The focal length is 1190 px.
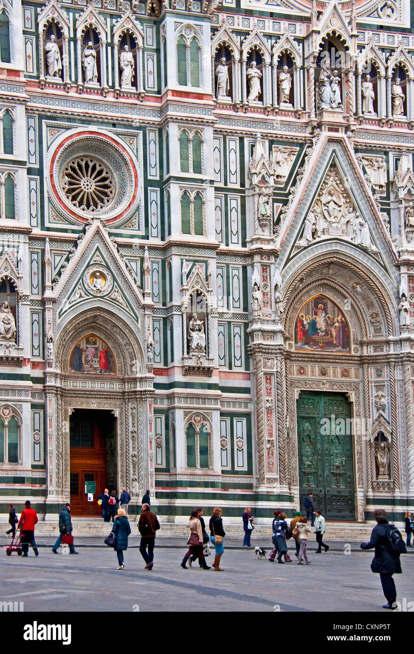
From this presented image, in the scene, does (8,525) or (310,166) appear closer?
(8,525)

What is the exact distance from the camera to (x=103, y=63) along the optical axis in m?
40.1

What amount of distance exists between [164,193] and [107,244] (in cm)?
299

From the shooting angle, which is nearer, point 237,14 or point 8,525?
point 8,525

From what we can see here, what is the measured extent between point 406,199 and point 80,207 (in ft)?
39.7

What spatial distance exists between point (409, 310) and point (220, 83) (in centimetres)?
1043

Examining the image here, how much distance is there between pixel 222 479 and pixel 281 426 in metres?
2.67

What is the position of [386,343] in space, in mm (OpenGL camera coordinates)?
(6377, -575, -42062)

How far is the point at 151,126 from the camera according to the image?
4053cm

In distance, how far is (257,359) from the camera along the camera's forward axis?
39.9 m

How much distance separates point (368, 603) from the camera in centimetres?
1927

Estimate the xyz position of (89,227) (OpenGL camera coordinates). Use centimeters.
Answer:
(-385, 327, -3878)

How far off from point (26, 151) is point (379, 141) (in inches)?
533

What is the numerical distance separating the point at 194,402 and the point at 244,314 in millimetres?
3836

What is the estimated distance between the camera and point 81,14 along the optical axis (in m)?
40.0

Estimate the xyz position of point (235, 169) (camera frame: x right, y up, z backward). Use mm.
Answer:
(1012, 5506, -41531)

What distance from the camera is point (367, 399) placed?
42.1 m

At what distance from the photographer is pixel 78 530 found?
35625 millimetres

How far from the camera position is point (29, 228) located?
37.4m

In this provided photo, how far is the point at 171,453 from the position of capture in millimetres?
38531
